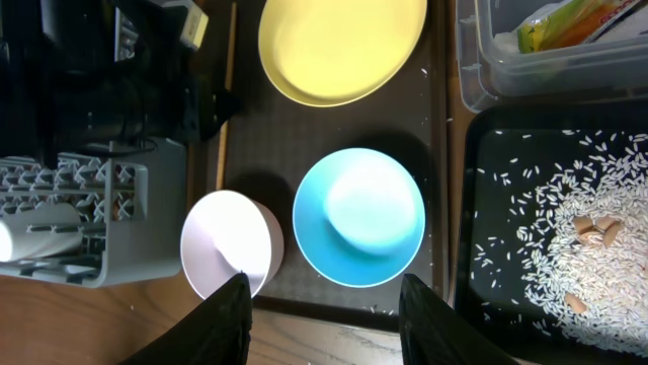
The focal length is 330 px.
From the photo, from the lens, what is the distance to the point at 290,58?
14.77 inches

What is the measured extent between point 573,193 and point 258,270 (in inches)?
12.18

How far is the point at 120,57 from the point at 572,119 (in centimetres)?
44.7

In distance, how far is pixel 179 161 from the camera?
0.425 m

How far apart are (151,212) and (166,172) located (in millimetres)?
53

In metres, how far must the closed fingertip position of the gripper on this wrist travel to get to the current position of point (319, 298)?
0.264

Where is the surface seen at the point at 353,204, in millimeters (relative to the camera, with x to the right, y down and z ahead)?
(33, 23, 330)

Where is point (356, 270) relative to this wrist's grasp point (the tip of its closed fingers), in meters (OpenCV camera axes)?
(0.034, 0.048, 0.212)

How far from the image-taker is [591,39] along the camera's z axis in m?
0.234

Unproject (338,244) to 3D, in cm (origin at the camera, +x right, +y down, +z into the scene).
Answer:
(1.7, 6.3, 32.7)

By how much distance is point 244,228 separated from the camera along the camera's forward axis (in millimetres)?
380

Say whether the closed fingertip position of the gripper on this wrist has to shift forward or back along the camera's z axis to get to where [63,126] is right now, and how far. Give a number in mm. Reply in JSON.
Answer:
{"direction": "forward", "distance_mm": 131}

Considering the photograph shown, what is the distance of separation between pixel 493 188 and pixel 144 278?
0.392 metres

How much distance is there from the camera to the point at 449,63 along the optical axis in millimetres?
307

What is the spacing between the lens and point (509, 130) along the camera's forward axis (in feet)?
0.928

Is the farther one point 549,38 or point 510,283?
point 510,283

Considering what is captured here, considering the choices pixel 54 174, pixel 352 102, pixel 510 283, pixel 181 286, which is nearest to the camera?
pixel 510 283

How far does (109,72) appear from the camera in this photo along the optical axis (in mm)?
254

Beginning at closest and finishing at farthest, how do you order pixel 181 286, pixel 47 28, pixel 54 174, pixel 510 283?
1. pixel 47 28
2. pixel 510 283
3. pixel 181 286
4. pixel 54 174

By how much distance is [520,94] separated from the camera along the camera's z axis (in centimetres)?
27.6

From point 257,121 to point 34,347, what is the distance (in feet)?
1.820

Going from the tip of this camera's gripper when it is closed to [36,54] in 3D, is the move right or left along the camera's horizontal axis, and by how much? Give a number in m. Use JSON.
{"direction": "left", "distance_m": 0.182}

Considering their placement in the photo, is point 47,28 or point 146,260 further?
point 146,260

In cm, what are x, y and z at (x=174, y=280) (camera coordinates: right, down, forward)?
(-19.3, 13.0, 43.0)

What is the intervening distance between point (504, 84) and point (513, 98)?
0.066ft

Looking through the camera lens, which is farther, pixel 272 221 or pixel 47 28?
pixel 272 221

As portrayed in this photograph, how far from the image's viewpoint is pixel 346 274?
0.301m
